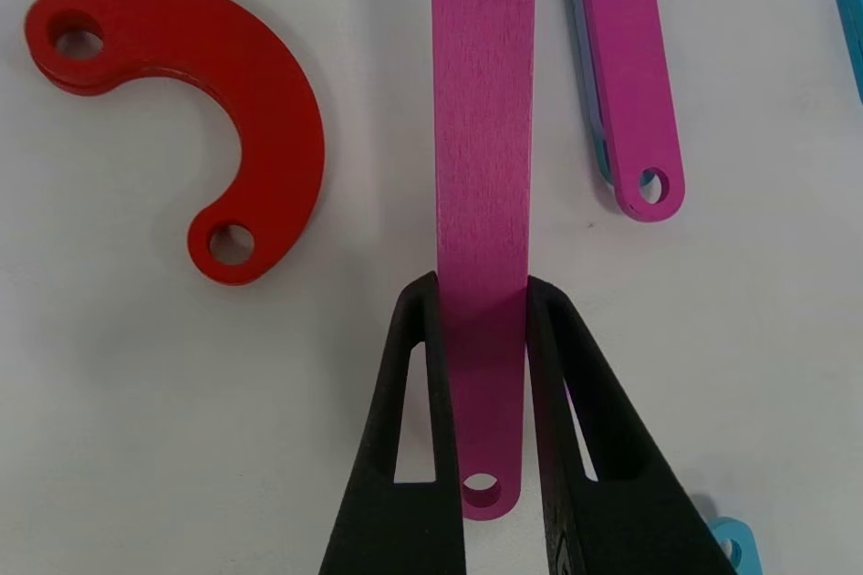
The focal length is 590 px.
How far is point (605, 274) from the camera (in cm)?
16.2
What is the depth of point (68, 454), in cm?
12.5
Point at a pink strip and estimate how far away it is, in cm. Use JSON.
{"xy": [481, 25], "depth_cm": 9.9}
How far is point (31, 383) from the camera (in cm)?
12.3
